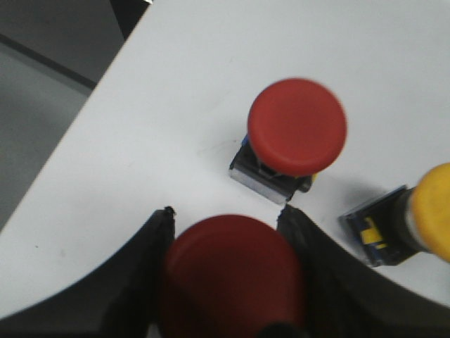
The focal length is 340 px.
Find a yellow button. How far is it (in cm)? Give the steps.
Location: (430, 202)
Edges: (430, 170), (430, 250)
Apparent span = 250 - 170 = 80 px
True span ≈ 2.9 cm
Distance = focal length × true span / apparent span = 340 × 2.9 / 80 = 12.3 cm
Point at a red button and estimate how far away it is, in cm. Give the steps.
Location: (297, 124)
Edges: (248, 117), (345, 137)
Apparent span = √((345 - 248)² + (137 - 117)²) = 99 px
True span ≈ 3.8 cm
Distance = focal length × true span / apparent span = 340 × 3.8 / 99 = 13.1 cm
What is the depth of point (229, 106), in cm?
21.2
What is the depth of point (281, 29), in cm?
22.8
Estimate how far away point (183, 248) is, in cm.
9.7
